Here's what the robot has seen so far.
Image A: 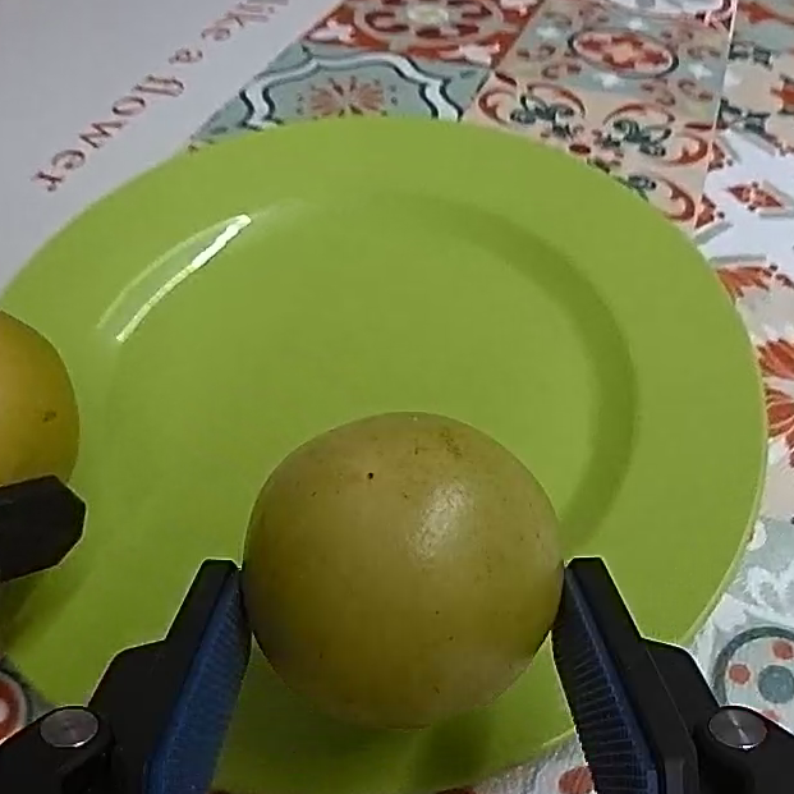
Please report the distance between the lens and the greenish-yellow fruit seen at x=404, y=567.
9.6 cm
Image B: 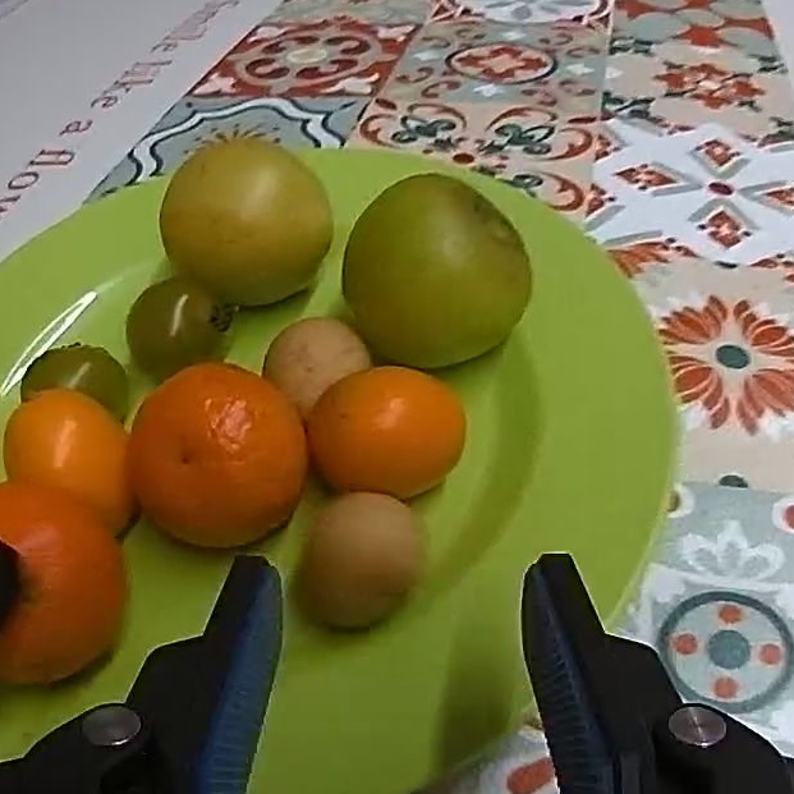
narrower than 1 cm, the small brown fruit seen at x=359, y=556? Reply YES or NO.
NO
